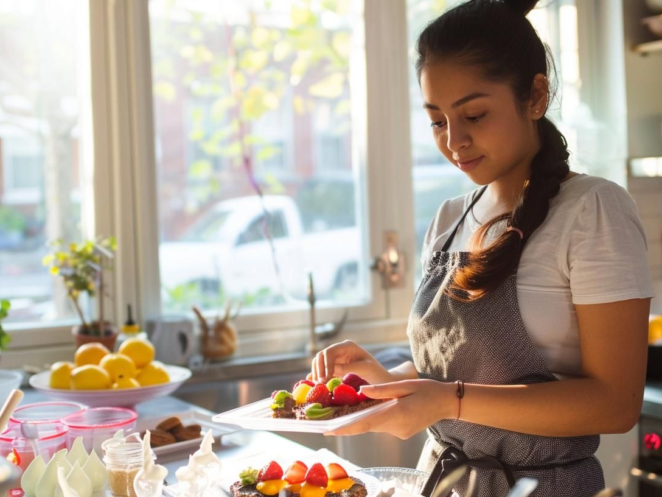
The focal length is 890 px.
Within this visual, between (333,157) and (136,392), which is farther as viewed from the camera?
(333,157)

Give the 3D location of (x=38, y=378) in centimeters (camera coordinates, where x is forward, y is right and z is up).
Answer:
(214, -70, -31)

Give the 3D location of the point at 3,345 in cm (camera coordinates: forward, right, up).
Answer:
(232, -86, -25)

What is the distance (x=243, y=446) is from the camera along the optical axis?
1773 millimetres

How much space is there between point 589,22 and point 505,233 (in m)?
2.11

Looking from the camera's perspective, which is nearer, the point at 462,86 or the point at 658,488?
the point at 462,86

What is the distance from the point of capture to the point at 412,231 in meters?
3.09

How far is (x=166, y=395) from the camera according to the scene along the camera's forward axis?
235 cm

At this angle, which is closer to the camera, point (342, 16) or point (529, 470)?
point (529, 470)

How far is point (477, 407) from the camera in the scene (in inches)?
53.0

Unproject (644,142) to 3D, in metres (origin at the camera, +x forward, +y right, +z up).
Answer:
(3.16, 1.11, 0.37)

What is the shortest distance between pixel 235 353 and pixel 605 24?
5.87ft

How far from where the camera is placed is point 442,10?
3.10m

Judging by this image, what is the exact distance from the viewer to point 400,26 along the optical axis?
303 cm

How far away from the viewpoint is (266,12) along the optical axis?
287cm

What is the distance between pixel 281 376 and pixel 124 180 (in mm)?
749

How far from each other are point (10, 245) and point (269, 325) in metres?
0.83

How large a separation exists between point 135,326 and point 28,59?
0.85m

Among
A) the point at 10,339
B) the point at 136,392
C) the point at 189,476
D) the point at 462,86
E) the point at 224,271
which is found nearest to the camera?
the point at 189,476

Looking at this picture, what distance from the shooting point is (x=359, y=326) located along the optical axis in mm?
3008

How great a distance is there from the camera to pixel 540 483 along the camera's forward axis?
4.86ft

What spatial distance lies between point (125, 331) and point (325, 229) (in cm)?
83

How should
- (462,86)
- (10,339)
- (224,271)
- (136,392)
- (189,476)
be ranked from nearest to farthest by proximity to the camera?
(189,476)
(462,86)
(136,392)
(10,339)
(224,271)
